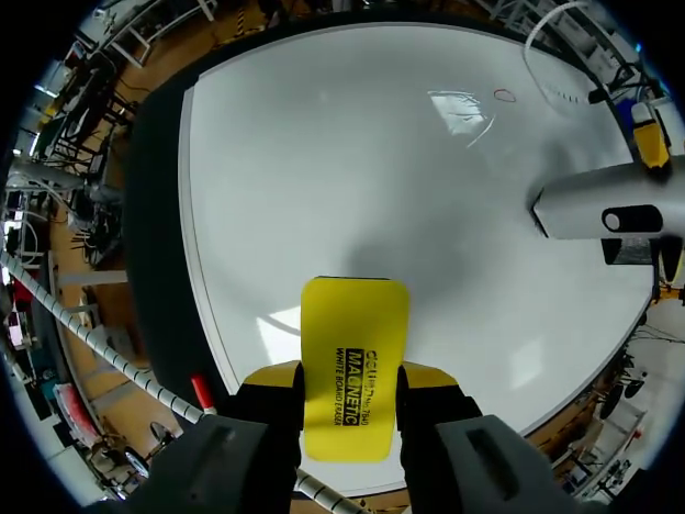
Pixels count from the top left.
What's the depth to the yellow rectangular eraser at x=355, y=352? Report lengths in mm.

94 mm

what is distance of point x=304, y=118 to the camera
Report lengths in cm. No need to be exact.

19 cm

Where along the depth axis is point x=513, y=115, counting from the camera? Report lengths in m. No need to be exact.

0.18 m

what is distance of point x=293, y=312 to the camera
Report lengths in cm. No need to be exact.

18 cm

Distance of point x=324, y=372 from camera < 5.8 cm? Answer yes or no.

No

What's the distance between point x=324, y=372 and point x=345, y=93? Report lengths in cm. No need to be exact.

23 cm

